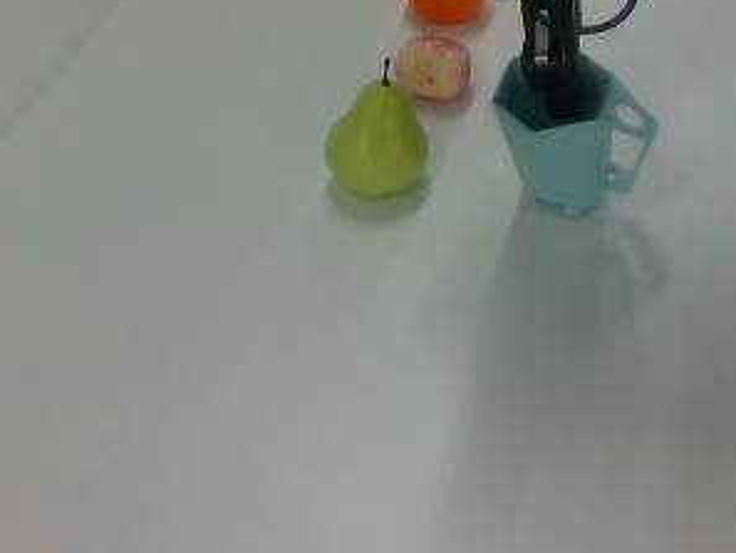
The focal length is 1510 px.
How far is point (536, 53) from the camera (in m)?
0.994
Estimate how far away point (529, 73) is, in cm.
100.2
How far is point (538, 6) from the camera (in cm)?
99.2
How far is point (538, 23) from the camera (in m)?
1.000
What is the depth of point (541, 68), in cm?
99.3
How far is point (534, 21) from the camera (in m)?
1.000
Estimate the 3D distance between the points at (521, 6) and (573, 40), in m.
0.043
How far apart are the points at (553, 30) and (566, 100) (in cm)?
8.1
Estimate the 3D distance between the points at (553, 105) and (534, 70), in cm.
7.6
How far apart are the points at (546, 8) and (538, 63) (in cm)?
3.6
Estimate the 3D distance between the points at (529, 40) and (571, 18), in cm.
3.5
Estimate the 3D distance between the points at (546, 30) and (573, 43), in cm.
4.0
